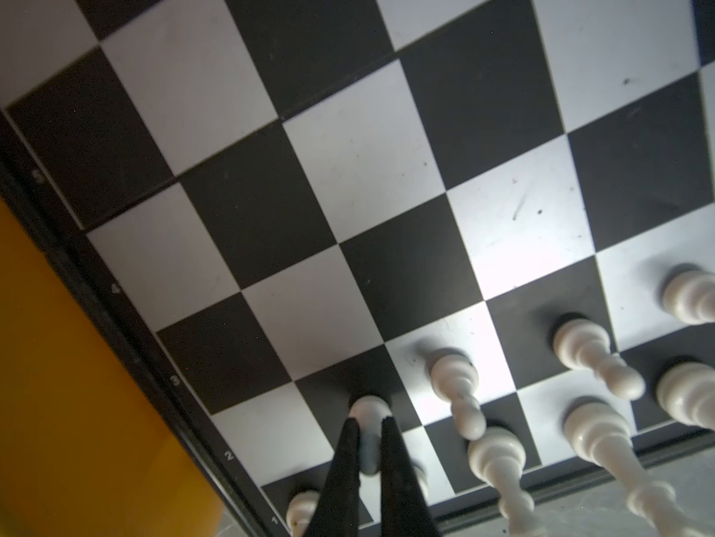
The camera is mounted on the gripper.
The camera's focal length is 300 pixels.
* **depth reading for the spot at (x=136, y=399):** 111 millimeters
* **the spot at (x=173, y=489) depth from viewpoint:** 111 millimeters
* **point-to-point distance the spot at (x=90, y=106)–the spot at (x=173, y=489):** 118 millimeters
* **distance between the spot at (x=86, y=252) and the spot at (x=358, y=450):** 102 millimeters
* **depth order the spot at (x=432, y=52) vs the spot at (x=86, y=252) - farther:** the spot at (x=86, y=252)
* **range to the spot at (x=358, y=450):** 84 millimeters
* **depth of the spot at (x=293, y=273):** 97 millimeters
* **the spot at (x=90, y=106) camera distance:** 88 millimeters
